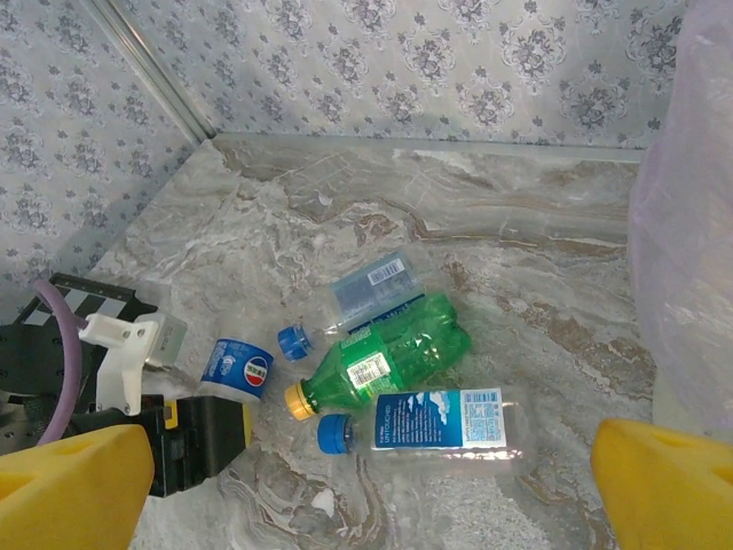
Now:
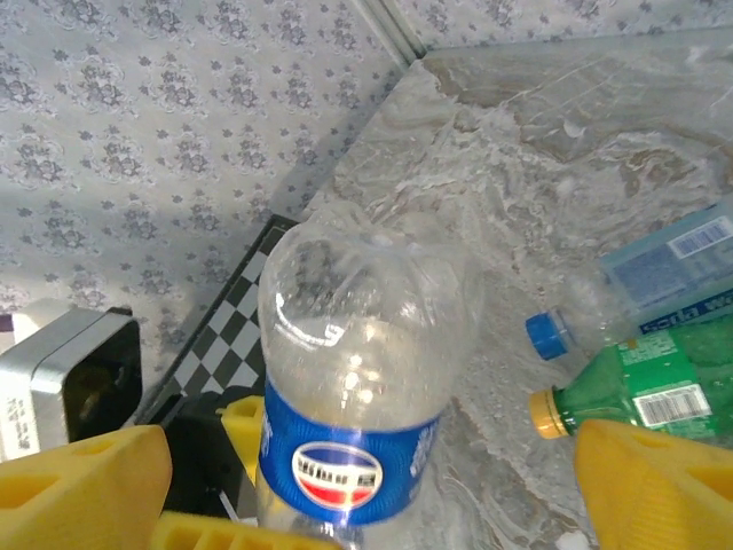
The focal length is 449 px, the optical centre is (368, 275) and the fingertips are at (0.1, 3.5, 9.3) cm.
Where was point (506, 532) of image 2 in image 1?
[276, 508]
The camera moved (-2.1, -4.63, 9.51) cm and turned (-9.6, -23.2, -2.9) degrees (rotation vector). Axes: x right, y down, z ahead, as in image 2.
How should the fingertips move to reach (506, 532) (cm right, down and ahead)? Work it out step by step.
In image 1: (276, 508)
Lens distortion: small
With the camera's turn undone = (276, 508) rotated by (9.6, 23.2, 2.9) degrees = (452, 418)
Disparity in y = 418 - 532 = -114 px
Pixels from centre = 418 - 275 = 143 px
Depth = (focal length × move down - pixels from centre × move ahead) / disparity = (449 × (-4.63) - 143 × 9.51) / (-114) = (-2078.87 - 1359.93) / (-114) = -3438.8 / (-114) = 30.2 cm
Right of the camera ≈ 9.5 cm
Down from the camera ≈ 17.5 cm
From the fingertips = (right, down, depth) - fingertips = (9.5, 17.5, 30.2) - (0.1, 3.5, 9.3) = (9.4, 14.0, 20.9) cm
Between the fingers? no
